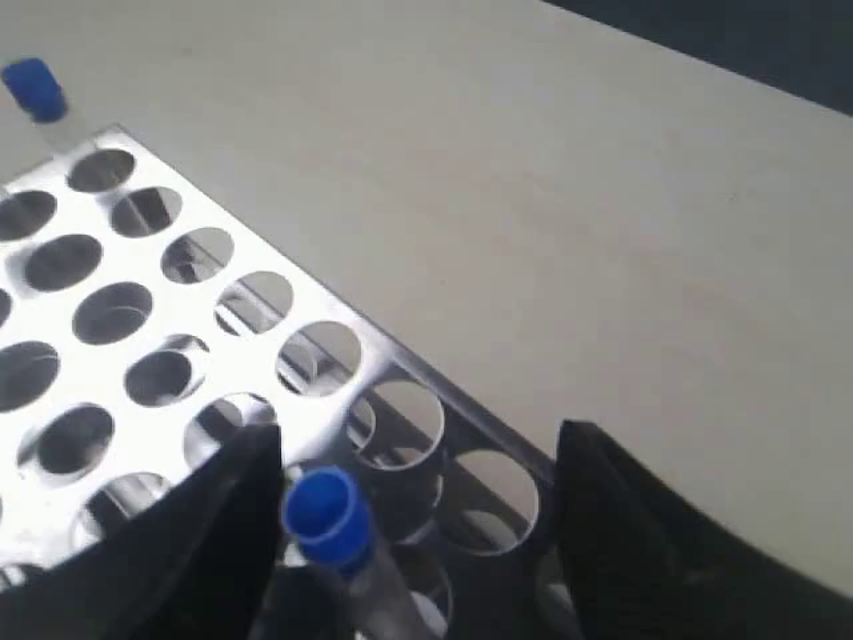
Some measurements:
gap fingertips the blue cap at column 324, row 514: 2.4 cm
